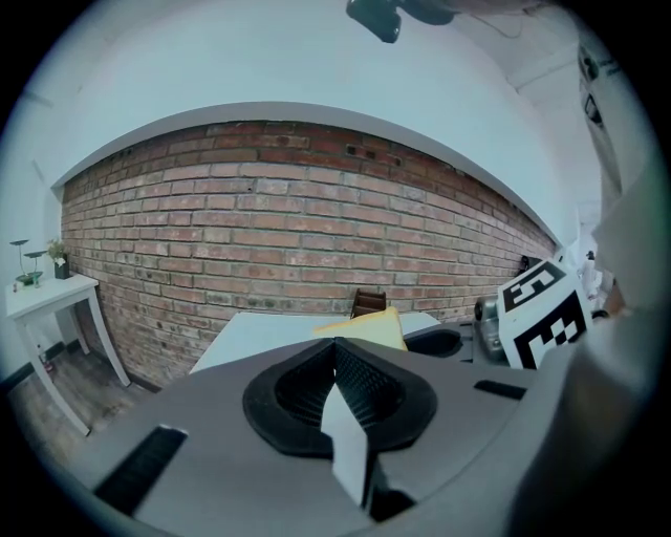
The direct distance between the slice at pixel (369, 326) and the spot at (246, 184) works out to 56.6 centimeters.
The camera sees the slice at pixel (369, 326) at a depth of 16.5 centimeters.
Of the spot at (460, 285) and the spot at (423, 212), the shallower in depth is the spot at (423, 212).
In camera coordinates, the spot at (246, 184) has a depth of 46.3 centimeters.
